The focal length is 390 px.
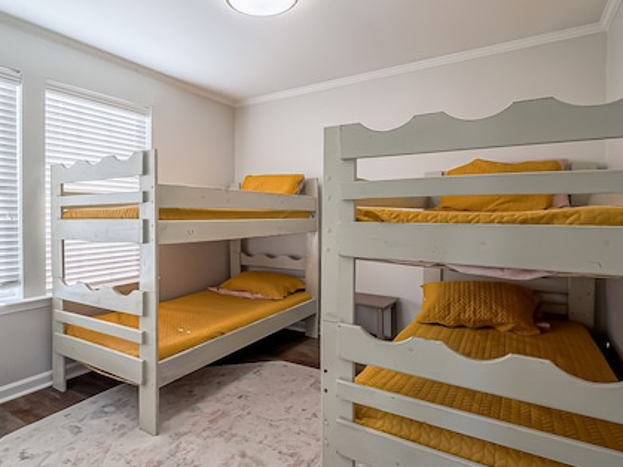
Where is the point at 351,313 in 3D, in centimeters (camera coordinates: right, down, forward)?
(13, 28, 142)

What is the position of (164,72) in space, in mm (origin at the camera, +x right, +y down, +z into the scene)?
(-1237, -1342, 3108)

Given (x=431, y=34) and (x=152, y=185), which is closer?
(x=152, y=185)

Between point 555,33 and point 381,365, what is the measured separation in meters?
2.66

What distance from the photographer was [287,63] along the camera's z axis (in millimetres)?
3057

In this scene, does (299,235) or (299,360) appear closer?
(299,360)

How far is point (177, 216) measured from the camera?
221 cm

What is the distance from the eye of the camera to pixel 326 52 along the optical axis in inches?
115

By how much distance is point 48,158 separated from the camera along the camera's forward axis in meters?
2.37

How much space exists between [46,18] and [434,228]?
8.28ft

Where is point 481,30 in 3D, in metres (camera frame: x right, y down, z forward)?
(1.06, -1.31, 2.73)

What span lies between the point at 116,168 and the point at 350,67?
81.7 inches

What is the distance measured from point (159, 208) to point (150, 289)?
43cm

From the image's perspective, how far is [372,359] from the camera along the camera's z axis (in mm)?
1379

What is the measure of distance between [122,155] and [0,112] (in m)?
0.90

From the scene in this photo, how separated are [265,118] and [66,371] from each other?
2835mm

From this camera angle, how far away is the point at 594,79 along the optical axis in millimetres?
2825

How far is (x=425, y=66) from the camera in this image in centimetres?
323

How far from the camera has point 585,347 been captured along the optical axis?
88.6 inches

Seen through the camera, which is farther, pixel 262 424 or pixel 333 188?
pixel 262 424

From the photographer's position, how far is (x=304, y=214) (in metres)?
3.49

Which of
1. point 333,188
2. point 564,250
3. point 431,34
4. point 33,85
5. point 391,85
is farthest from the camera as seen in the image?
point 391,85

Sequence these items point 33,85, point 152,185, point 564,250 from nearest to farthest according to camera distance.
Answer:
1. point 564,250
2. point 152,185
3. point 33,85
